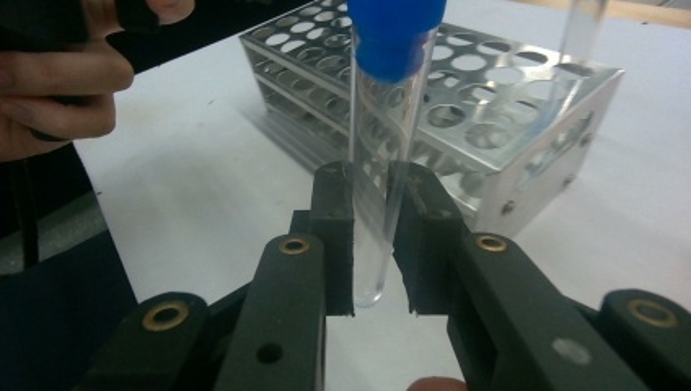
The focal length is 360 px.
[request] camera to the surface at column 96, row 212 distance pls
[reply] 120.5 cm.
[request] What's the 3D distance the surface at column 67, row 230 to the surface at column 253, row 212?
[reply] 126.8 cm.
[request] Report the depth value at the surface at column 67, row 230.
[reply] 117.2 cm.
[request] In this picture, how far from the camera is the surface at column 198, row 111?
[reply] 35.6 cm.
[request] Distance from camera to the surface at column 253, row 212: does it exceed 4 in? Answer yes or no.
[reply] Yes.
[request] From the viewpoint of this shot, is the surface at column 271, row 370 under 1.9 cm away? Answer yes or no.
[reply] No.
